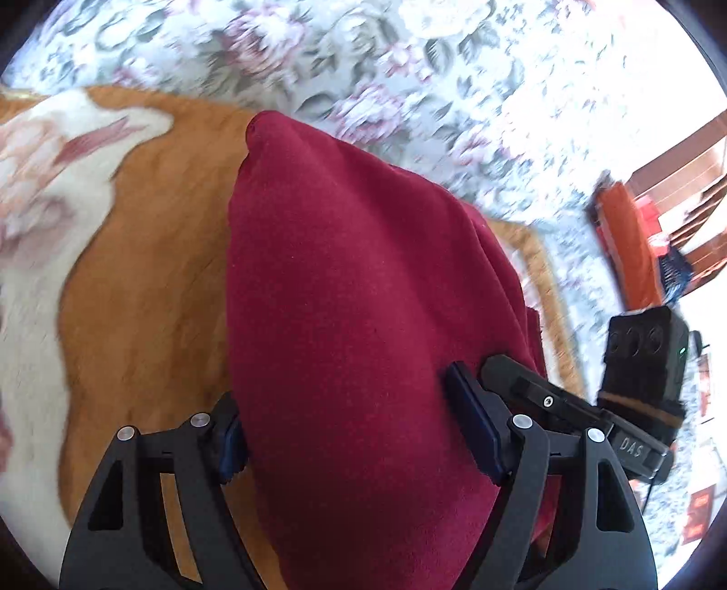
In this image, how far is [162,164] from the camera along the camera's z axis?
0.582 feet

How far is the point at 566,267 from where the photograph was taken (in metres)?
0.418

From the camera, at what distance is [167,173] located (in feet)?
0.585

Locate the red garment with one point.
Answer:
(359, 318)

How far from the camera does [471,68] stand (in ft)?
0.784

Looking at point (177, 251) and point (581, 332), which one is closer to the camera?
point (177, 251)

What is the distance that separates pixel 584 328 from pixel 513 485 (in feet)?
1.619

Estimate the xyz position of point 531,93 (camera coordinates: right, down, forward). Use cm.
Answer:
(25.0, -29.7, 26.8)

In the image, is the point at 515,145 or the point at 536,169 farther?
the point at 536,169

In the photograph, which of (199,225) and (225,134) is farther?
(225,134)

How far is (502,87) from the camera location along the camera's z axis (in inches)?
10.29

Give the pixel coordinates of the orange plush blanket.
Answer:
[150,254]

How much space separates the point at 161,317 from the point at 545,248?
56.3 cm

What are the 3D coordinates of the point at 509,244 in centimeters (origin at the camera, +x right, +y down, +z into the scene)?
(26.3, -9.3, 43.7)

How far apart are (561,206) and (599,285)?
17.5cm

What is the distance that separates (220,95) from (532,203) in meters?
0.508

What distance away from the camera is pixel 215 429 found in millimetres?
71

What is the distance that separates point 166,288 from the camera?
158 millimetres

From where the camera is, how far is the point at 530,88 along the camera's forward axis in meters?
0.262
